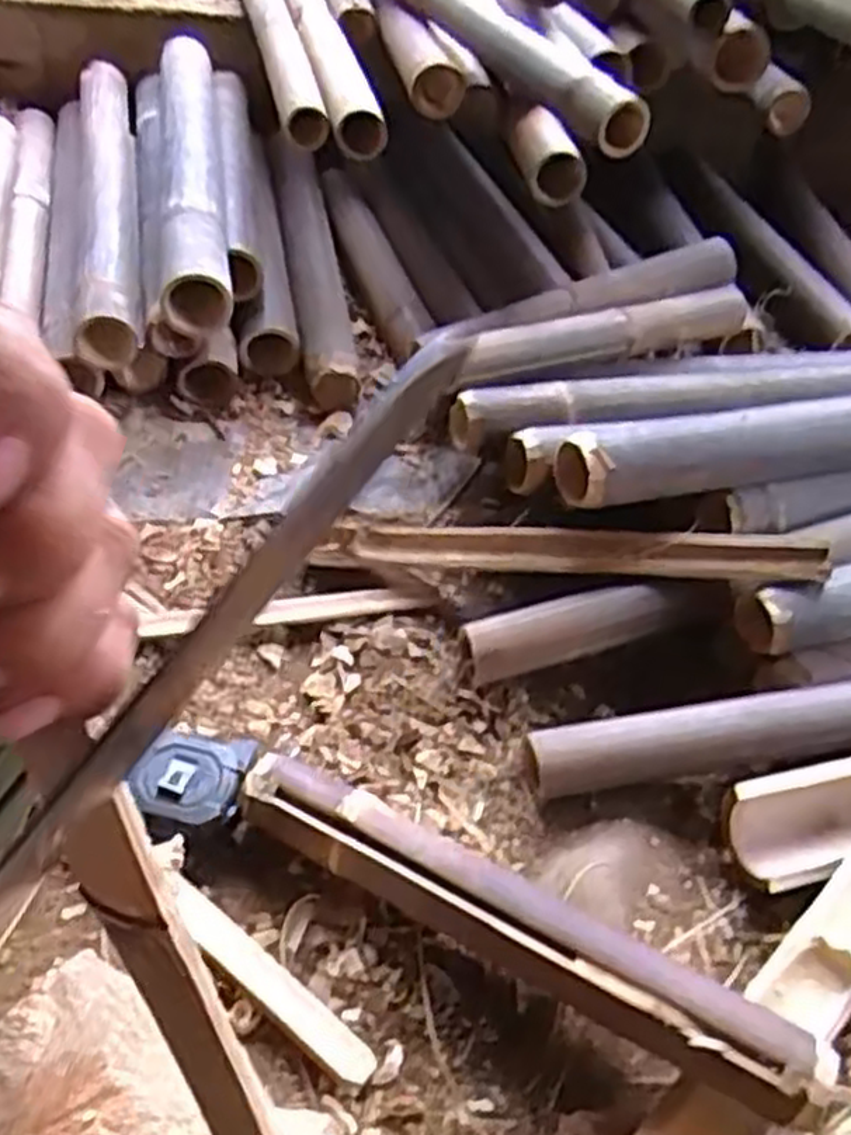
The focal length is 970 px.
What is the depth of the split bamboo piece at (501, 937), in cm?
60.3
